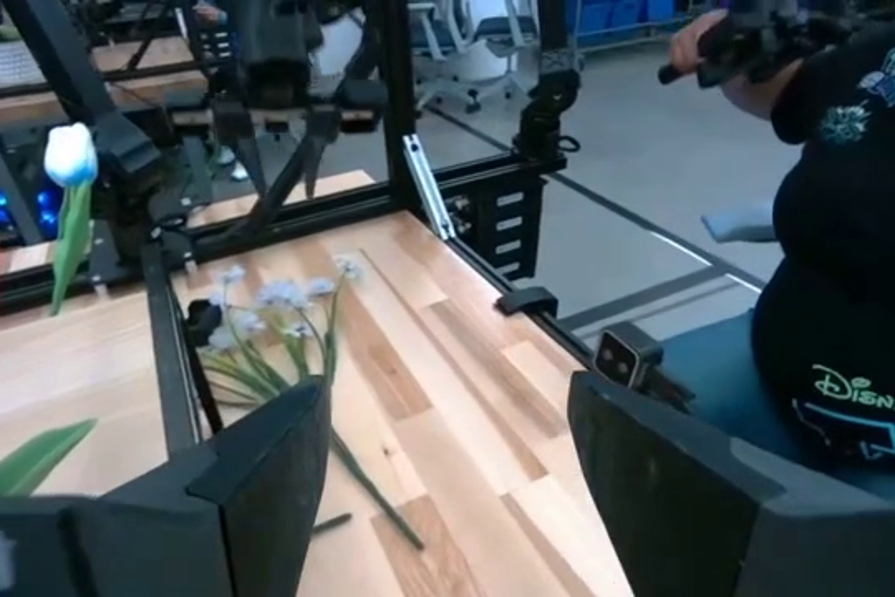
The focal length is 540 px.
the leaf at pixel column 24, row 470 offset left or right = 12.0 centimeters to the left
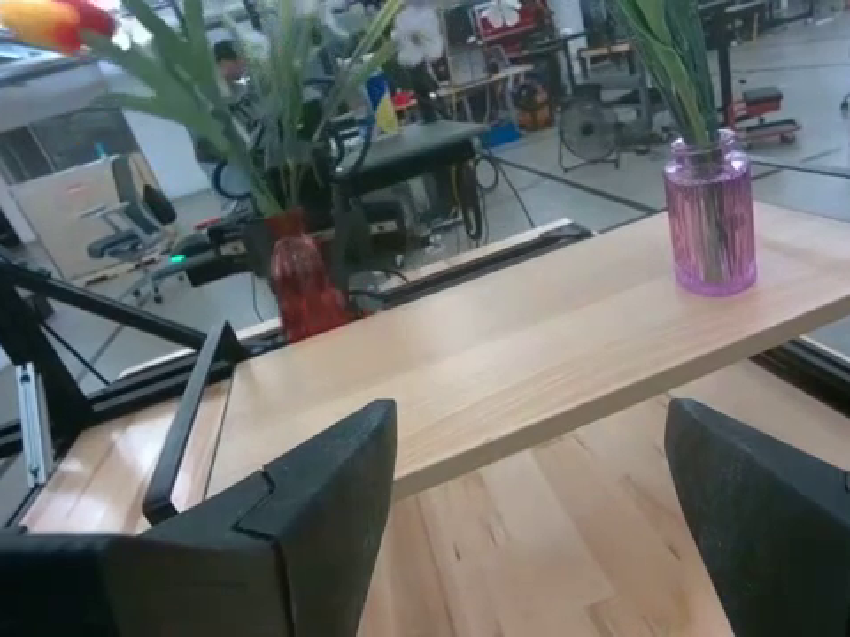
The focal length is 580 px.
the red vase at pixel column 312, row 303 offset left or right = 15.6 centimeters to the left
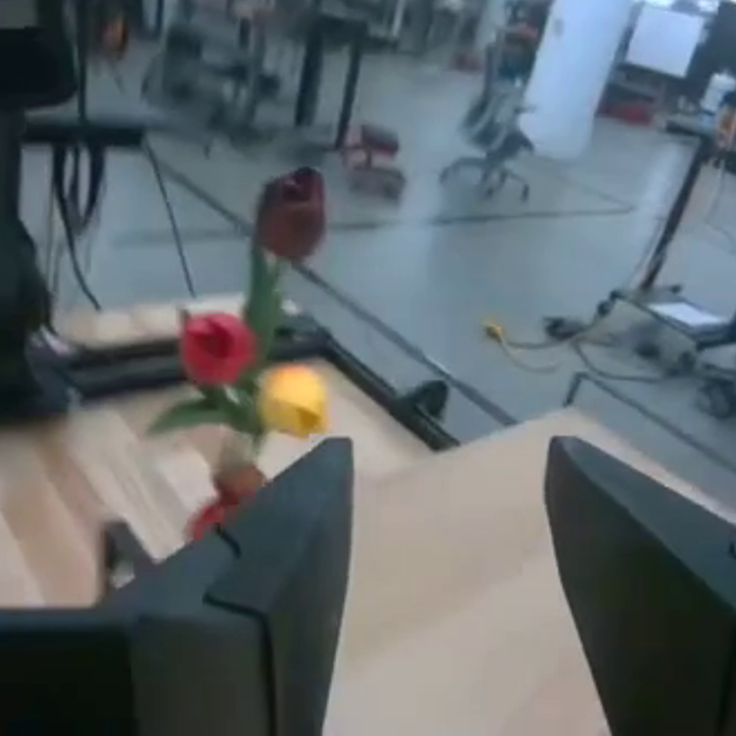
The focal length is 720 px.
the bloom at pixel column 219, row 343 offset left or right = 8.3 centimeters to the left
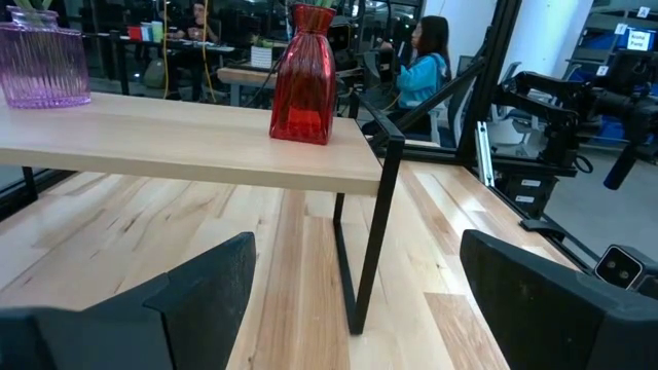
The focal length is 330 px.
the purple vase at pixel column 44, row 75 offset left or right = 26.4 centimeters to the left
